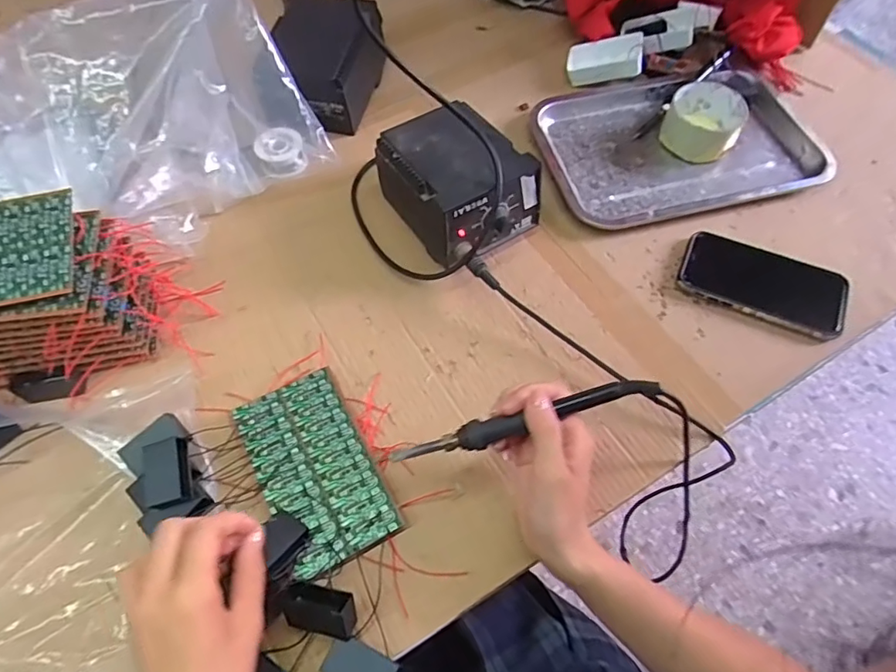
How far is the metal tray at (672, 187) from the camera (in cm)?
64.0
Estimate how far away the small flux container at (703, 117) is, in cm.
62.8
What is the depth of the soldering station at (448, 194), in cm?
55.7
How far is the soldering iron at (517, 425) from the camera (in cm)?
39.1
